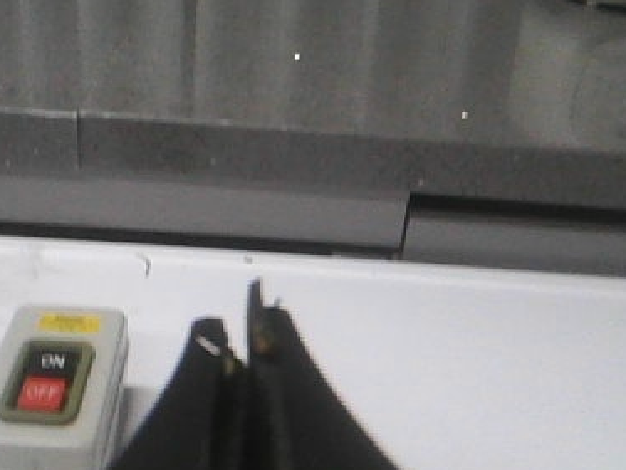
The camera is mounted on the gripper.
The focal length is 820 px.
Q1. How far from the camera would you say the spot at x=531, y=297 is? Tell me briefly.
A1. Roughly 56.9 cm from the viewpoint.

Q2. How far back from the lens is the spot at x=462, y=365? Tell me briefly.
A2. 49.4 cm from the camera.

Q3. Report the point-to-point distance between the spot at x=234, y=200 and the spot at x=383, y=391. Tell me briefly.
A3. Around 17.7 cm.

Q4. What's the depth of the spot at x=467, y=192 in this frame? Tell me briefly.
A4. Close to 55.8 cm.

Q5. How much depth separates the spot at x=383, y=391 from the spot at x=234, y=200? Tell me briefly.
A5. About 10.7 cm.

